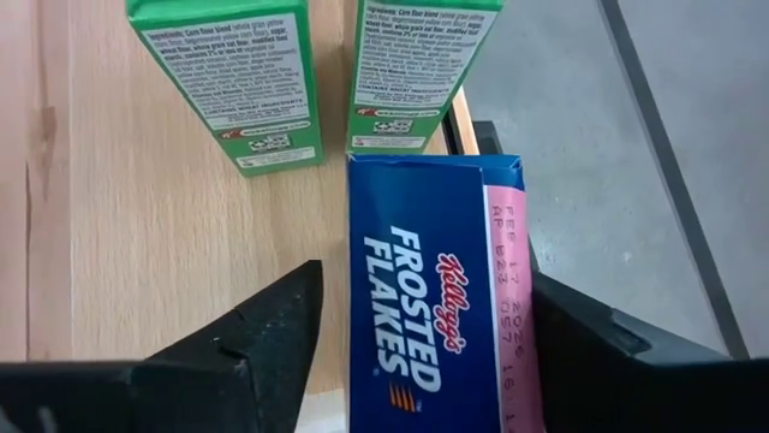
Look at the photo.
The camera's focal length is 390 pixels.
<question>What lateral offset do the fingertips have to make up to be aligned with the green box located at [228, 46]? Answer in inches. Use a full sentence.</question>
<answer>The lateral offset of the green box located at [228, 46] from the gripper fingertips is 2.0 in to the left.</answer>
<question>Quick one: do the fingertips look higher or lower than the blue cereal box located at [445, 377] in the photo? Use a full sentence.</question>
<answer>In the photo, the fingertips appear higher than the blue cereal box located at [445, 377].</answer>
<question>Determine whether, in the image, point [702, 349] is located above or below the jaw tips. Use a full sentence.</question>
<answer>Point [702, 349] appears below the jaw tips in the image.</answer>
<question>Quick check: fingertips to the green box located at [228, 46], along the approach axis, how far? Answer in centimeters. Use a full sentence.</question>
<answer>Looking down the gripper's axis, the fingertips are behind the green box located at [228, 46] by 1.8 cm.</answer>
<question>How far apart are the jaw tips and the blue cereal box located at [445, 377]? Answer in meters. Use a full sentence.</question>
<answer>Measured from the fingertips, the blue cereal box located at [445, 377] is 0.036 m away.</answer>
